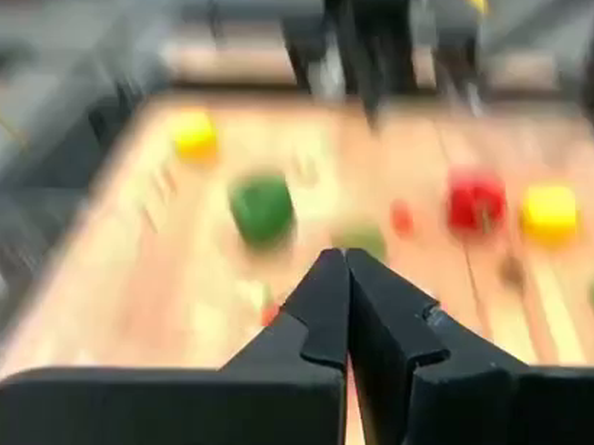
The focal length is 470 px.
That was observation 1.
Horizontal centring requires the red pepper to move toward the left.
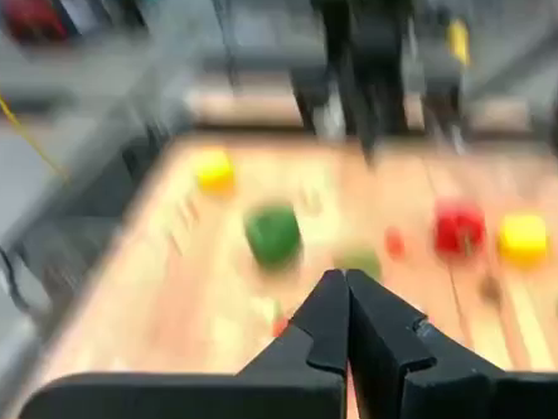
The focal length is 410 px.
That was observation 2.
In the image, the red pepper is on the right.
